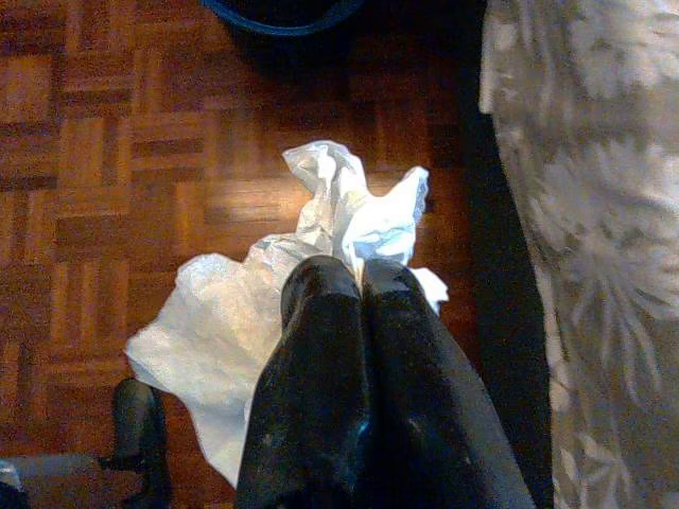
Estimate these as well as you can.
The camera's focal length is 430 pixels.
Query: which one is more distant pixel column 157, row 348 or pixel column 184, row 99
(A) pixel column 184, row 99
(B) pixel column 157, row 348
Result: A
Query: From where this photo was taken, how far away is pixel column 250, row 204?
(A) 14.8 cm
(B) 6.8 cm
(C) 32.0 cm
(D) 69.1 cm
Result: D
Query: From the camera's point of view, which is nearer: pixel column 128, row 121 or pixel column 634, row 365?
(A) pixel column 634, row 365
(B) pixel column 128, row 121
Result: A
